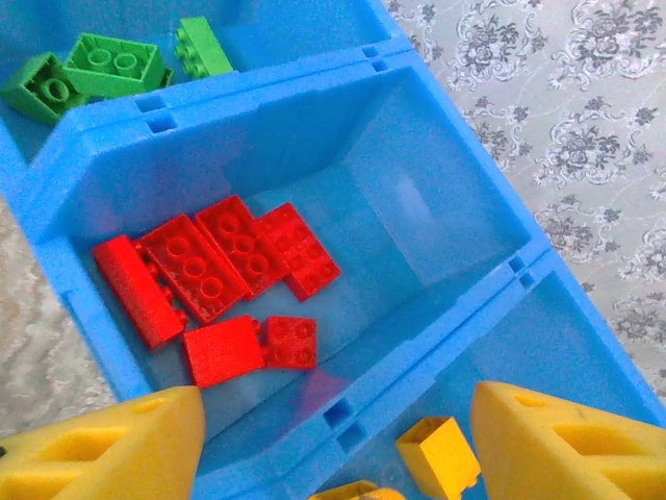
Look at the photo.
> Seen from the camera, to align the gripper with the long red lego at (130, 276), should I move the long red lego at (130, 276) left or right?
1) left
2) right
2)
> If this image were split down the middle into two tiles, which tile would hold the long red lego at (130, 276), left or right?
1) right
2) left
2)
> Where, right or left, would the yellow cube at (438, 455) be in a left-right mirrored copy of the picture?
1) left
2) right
1)
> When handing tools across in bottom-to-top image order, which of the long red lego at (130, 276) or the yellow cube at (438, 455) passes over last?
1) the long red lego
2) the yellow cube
1)
